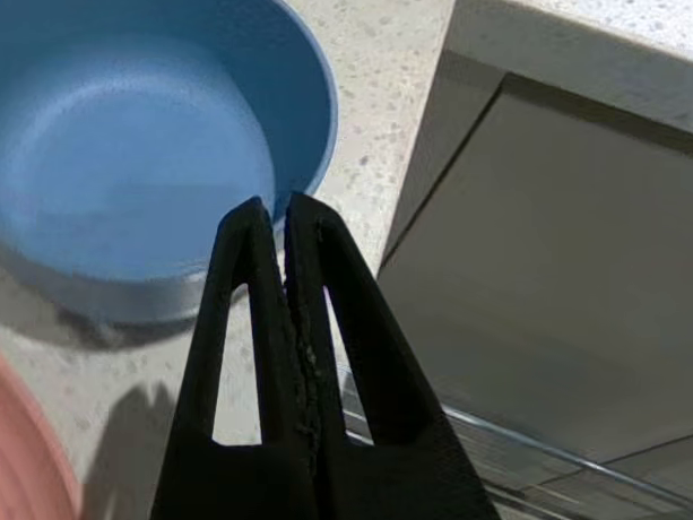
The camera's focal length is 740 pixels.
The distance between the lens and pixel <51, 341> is 9in.
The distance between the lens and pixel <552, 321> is 24in.
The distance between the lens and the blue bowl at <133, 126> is 10in.
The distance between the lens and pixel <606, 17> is 14in.
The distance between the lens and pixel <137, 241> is 9in.
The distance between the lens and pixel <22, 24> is 9in.
